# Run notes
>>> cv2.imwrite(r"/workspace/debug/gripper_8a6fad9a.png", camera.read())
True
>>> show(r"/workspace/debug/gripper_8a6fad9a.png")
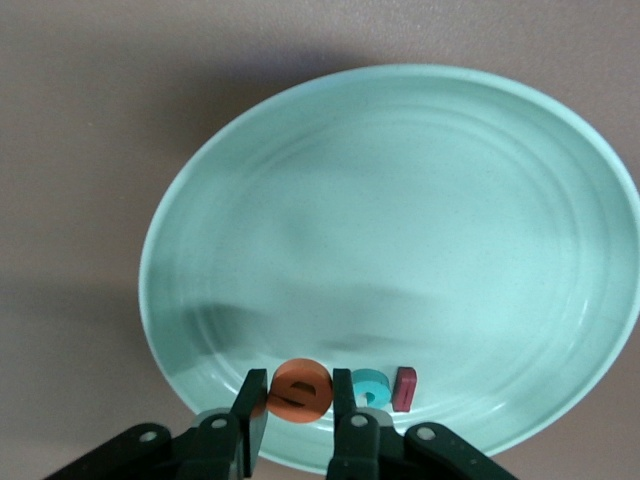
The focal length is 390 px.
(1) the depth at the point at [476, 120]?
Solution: 5.3in
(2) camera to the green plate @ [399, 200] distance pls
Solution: 6.1in
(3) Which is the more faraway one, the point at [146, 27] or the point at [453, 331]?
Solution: The point at [453, 331]
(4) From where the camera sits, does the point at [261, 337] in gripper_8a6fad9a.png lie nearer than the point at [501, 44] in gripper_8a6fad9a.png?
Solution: No
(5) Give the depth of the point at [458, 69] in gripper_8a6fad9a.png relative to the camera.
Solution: 4.5in
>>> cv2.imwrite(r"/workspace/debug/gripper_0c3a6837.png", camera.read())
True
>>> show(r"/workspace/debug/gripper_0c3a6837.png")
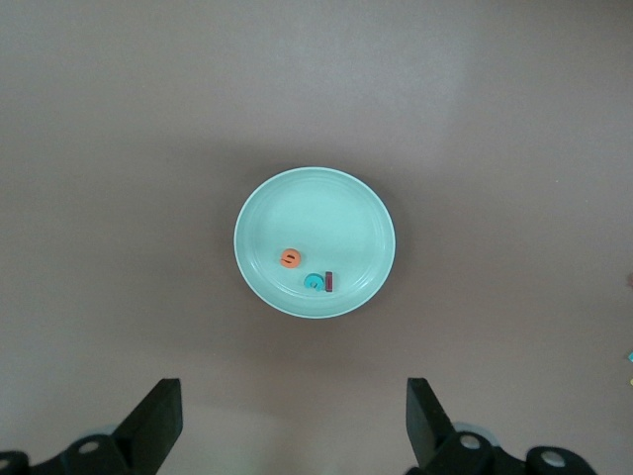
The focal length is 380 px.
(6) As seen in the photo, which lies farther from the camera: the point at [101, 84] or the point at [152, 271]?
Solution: The point at [152, 271]
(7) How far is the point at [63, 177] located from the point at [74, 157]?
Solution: 1.2in
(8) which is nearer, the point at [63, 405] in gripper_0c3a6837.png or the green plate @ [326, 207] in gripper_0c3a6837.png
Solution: The green plate @ [326, 207] in gripper_0c3a6837.png
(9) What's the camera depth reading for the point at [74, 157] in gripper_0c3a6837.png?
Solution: 18.5in
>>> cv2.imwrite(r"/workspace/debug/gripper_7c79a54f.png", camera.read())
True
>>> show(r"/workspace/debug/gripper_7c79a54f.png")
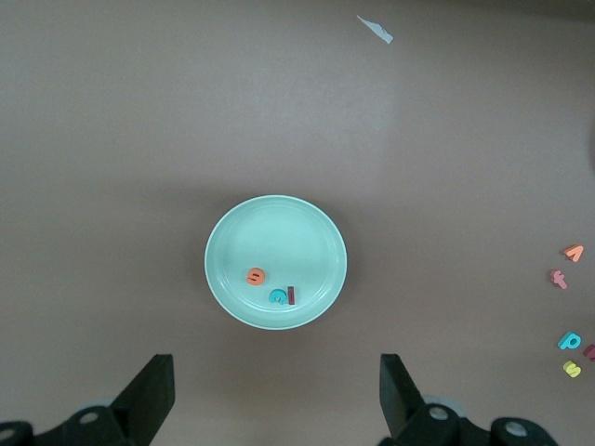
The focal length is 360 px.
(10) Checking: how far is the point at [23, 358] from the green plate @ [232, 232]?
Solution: 15.1in
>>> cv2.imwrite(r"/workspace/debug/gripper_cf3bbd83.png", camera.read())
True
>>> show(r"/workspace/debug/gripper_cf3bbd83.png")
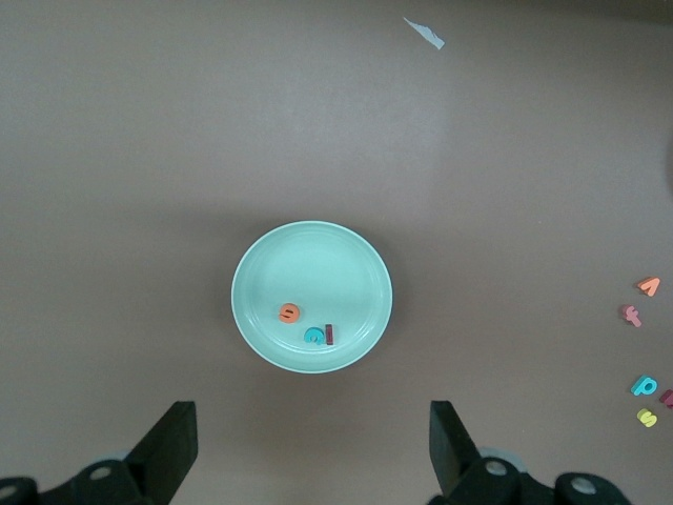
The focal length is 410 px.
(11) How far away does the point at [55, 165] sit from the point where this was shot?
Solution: 18.9in
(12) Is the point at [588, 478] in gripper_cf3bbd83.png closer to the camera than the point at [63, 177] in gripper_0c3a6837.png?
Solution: Yes
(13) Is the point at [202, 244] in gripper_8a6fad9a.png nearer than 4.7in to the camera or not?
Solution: No
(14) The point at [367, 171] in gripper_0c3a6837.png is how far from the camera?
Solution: 18.3in
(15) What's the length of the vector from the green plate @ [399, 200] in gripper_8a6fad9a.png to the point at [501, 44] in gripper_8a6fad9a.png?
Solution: 2.5in
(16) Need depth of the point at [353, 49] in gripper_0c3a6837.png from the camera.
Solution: 16.6in
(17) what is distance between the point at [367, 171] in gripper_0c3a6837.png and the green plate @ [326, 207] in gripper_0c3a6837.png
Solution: 2.6in
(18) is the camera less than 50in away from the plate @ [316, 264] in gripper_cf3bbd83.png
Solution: Yes
